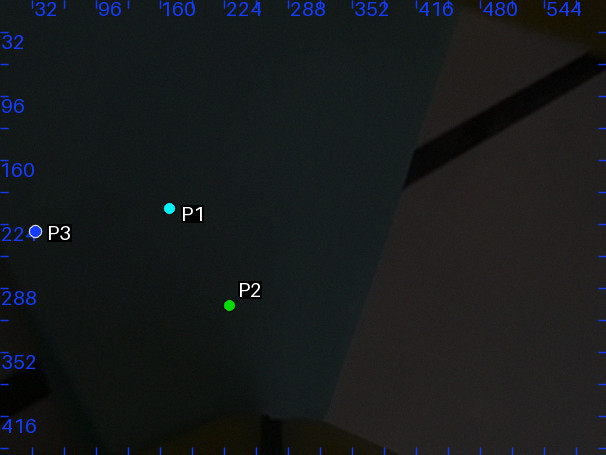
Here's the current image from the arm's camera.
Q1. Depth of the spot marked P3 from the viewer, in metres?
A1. Approximately 0.080 metres.

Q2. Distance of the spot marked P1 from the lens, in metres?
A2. Approximately 0.088 metres.

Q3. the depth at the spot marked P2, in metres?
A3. Approximately 0.094 metres.

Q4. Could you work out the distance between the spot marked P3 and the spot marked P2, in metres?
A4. Approximately 0.024 metres.

